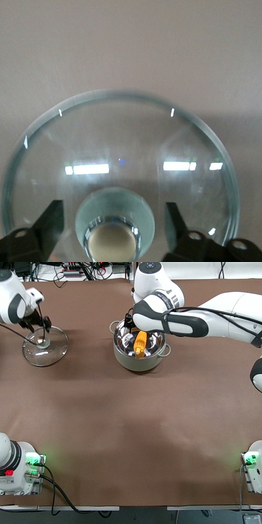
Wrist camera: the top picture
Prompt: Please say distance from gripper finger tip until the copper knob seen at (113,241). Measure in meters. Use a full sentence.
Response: The straight-line distance between the gripper tips and the copper knob seen at (113,241) is 0.016 m.

